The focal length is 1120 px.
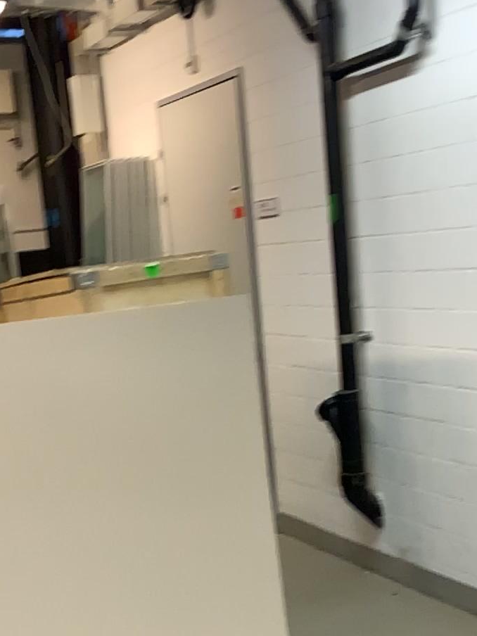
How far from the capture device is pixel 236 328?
10.8ft

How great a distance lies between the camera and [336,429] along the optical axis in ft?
15.7

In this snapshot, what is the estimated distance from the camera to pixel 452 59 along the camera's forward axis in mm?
4155

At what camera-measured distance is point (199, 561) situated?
3276mm

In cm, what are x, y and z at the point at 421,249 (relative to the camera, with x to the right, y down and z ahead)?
(70, -26, 441)

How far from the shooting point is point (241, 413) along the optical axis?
10.8 feet

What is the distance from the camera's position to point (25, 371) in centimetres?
323

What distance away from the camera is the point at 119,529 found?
325cm

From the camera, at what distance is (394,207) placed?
4.57m

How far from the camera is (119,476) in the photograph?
10.7ft
